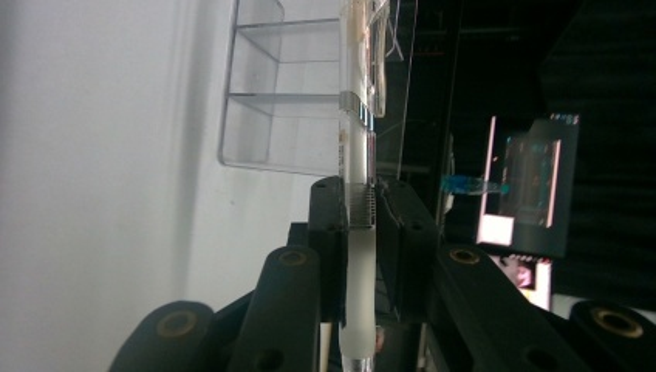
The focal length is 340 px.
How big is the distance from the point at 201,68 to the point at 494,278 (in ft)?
0.587

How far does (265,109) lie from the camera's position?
19.5 centimetres

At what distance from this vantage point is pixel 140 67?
15.0 centimetres

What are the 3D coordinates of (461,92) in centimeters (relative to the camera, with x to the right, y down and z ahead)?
(64.3, -44.5, 160.3)

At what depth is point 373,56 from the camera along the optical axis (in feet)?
0.287

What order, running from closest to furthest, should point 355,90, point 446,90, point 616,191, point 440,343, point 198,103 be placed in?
point 440,343
point 355,90
point 198,103
point 446,90
point 616,191

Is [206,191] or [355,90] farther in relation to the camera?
[206,191]

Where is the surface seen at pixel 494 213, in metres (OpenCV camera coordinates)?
(0.662, 0.110, 1.329)

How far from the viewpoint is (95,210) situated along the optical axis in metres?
0.138

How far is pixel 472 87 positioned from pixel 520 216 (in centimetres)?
65.2

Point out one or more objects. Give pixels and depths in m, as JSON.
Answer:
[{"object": "frosted barrel", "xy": [358, 233], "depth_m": 0.090}]

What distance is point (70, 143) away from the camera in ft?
0.415

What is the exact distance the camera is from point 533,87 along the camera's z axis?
1524 mm

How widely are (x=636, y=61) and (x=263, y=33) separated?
1919mm

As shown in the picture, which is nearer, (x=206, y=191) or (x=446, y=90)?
(x=206, y=191)

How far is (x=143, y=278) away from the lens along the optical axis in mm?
164

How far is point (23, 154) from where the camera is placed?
114mm

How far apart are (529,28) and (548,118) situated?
437 millimetres
